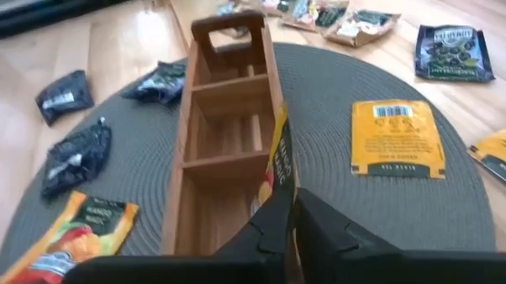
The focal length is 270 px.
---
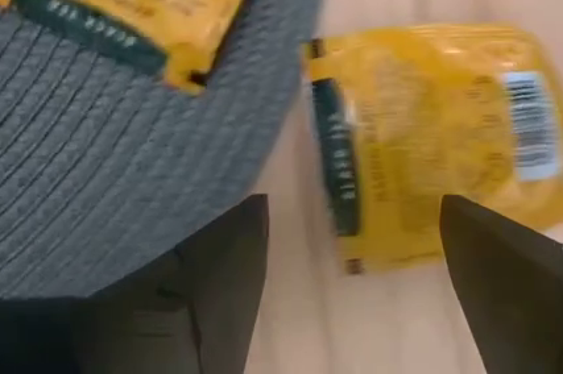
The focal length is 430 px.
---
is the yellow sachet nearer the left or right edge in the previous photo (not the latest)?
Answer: right
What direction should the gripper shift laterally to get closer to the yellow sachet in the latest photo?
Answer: right
